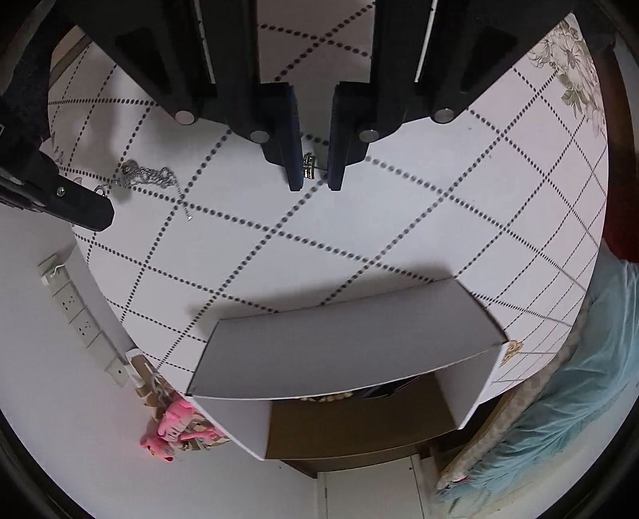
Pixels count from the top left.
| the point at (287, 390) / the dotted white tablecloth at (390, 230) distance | 106 mm |
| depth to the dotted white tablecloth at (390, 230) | 143 mm |
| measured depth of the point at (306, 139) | 121 mm |
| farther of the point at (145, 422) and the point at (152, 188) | the point at (145, 422) |
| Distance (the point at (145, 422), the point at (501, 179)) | 990 mm |
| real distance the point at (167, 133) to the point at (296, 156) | 89 mm |
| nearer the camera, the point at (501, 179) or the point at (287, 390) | the point at (287, 390) |
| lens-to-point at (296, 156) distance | 95 mm |
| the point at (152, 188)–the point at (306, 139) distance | 102 mm |
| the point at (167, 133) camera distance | 115 mm |
